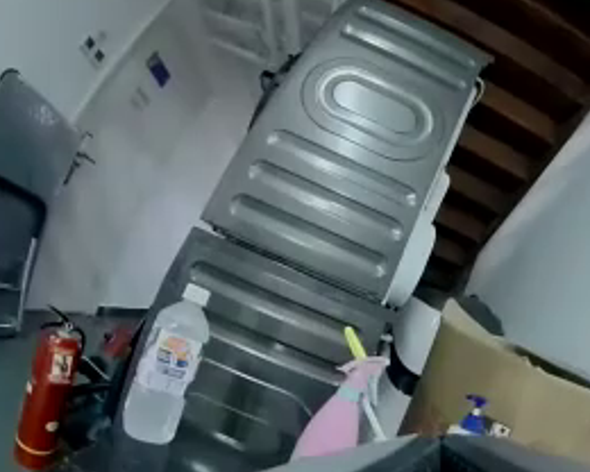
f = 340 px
The spot at pixel column 570, row 357 and the bottle at column 169, row 366: which is further from the camera?

The spot at pixel column 570, row 357

please estimate depth for the spot at pixel column 150, row 205

308 cm

Straight-line distance, the bottle at column 169, row 366 to the spot at pixel column 150, row 205?

289 cm

Which is further into the scene, the spot at pixel column 400, row 191 or the spot at pixel column 477, row 37?

The spot at pixel column 477, row 37

From the camera's point of view, is the spot at pixel column 257, row 69 or the spot at pixel column 545, row 214 farther away?

The spot at pixel column 257, row 69

Give me the range from the camera to the spot at pixel column 234, row 12.

253 cm

